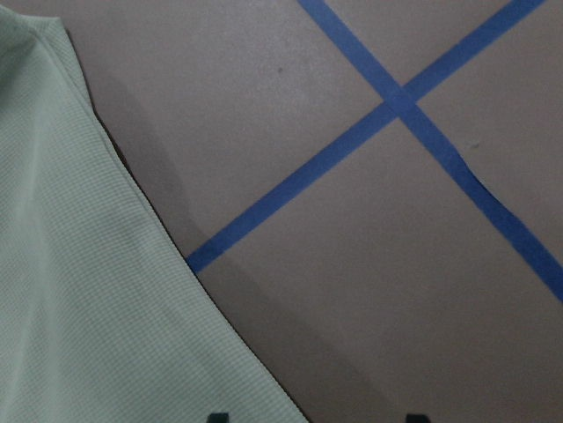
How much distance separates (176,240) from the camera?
20.9 cm

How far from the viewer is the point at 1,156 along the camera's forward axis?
0.235m

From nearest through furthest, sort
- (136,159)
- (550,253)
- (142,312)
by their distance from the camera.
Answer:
1. (550,253)
2. (142,312)
3. (136,159)

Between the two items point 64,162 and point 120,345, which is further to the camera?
point 64,162

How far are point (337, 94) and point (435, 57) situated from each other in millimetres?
48

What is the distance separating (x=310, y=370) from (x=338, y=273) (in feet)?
0.151

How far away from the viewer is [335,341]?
0.611 ft

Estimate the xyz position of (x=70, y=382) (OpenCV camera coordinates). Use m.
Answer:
(-0.101, 0.082, 0.193)

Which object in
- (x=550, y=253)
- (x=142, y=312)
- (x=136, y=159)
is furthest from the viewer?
(x=136, y=159)

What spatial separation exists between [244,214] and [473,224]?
106mm

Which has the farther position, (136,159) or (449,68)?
(136,159)

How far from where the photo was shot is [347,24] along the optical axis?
0.203m

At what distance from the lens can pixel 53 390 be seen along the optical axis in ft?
0.643

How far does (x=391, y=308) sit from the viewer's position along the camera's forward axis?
0.183m

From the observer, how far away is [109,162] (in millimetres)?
209

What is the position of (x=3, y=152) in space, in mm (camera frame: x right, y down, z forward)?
(-162, -33, 235)

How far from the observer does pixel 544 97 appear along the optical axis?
0.590 feet

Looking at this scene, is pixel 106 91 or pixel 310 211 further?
pixel 106 91

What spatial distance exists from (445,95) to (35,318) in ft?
0.755

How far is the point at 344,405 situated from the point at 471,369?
0.188ft

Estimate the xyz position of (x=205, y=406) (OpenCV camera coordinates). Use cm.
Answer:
(-3.5, 8.9, 18.3)

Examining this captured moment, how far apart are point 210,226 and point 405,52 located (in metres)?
0.127

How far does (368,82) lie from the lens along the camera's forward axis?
0.197 metres
